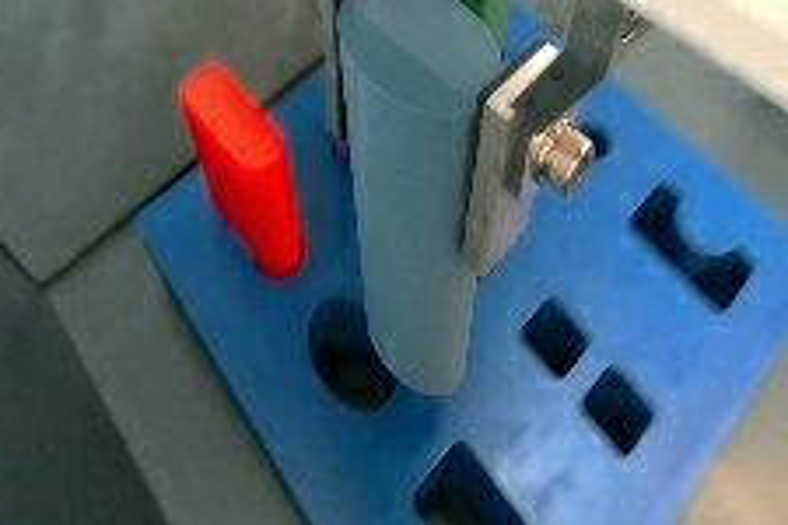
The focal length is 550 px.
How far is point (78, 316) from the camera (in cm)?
29.6
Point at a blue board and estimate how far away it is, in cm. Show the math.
Pixel: (635, 320)
Edge pixels: (289, 484), (755, 199)
Size in the image = sqrt((755 - 289)^2 + (484 - 199)^2) = 546 px
Physical size: about 23.7 cm
Depth = focal length * physical size / size in the image = 550 * 23.7 / 546 = 23.9 cm
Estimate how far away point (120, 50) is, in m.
0.308
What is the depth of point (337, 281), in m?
0.246
